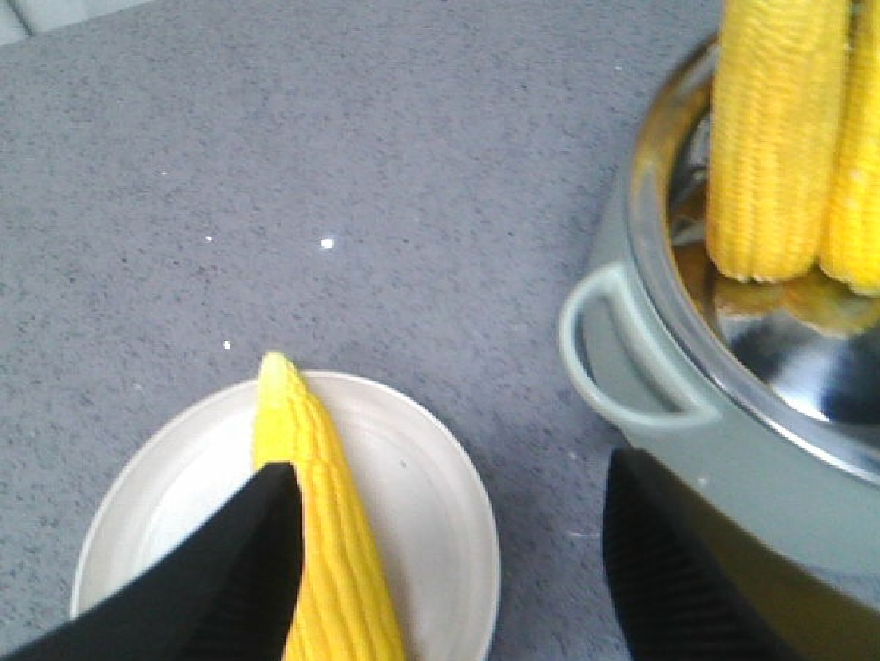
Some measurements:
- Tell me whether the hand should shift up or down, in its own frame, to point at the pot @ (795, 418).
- down
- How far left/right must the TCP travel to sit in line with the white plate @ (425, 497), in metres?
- left: 0.011 metres
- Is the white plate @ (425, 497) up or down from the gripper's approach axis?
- down
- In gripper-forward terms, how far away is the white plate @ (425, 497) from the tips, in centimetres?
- 20.4 centimetres
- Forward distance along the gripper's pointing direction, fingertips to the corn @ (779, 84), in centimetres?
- 19.1 centimetres
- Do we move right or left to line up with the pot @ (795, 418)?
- right
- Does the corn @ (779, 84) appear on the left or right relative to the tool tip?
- right
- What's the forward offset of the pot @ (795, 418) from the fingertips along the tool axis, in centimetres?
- 11.4 centimetres
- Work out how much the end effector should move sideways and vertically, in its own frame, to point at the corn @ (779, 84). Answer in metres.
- right: 0.128 metres / up: 0.052 metres
